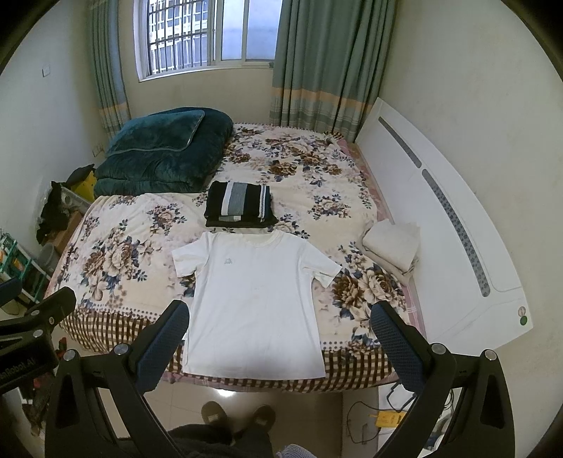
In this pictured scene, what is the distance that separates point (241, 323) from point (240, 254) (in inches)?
10.91

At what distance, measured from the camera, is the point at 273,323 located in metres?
0.688

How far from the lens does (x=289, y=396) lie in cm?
87.3

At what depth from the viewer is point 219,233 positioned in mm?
900

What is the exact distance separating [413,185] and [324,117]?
1.074m

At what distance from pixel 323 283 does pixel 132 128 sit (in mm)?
1473

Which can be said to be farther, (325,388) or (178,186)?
(178,186)

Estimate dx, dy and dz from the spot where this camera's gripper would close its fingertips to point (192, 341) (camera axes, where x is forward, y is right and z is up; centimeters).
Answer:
(48.3, -29.7, -30.6)

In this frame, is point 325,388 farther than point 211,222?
No

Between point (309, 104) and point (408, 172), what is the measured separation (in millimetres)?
1038

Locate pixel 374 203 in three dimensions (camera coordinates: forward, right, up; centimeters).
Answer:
(112.9, 50.9, 18.5)

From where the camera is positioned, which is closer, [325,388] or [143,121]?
[325,388]

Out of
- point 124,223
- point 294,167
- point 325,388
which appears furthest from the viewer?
point 294,167

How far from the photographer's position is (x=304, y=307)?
0.735m

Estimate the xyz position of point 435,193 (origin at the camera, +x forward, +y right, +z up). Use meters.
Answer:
(0.811, 0.705, 0.201)

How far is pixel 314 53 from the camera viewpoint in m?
1.206

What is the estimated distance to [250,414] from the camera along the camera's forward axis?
0.793 m

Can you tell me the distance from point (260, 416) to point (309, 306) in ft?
2.048

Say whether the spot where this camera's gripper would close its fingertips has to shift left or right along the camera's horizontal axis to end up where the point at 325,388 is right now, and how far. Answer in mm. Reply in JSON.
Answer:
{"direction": "right", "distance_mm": 142}

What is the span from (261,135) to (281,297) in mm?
1168

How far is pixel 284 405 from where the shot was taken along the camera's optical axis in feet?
2.746

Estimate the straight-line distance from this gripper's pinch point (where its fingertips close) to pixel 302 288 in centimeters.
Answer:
67.2

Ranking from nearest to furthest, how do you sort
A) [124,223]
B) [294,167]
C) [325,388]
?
[325,388] < [124,223] < [294,167]

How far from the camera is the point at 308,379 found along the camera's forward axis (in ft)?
1.936

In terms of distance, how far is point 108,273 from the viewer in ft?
2.291

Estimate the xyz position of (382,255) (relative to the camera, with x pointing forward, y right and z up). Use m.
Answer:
(0.884, 0.436, -0.080)

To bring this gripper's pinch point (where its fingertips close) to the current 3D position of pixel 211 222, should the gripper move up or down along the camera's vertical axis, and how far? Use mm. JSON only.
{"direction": "up", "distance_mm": 99}
